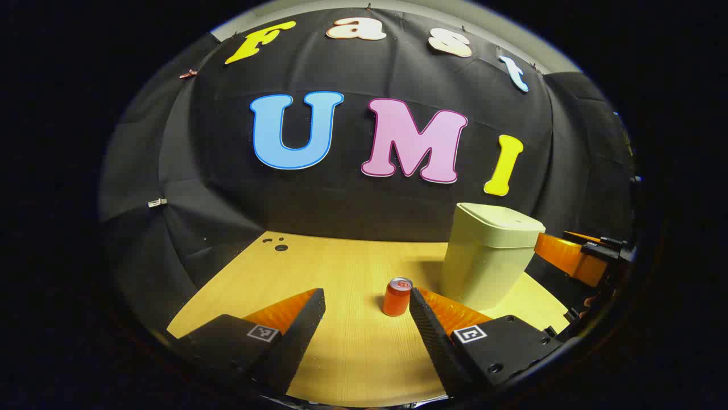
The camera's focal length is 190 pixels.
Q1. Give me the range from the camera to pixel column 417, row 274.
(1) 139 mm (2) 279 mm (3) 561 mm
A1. (3) 561 mm

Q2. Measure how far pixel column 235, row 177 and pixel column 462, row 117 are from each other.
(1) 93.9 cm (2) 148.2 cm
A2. (1) 93.9 cm

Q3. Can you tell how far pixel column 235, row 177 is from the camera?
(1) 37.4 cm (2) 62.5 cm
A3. (2) 62.5 cm

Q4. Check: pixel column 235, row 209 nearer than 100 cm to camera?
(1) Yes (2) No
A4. (1) Yes

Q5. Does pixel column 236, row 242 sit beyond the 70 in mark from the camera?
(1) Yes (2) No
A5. (2) No

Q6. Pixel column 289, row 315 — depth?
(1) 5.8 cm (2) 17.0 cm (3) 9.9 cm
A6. (3) 9.9 cm

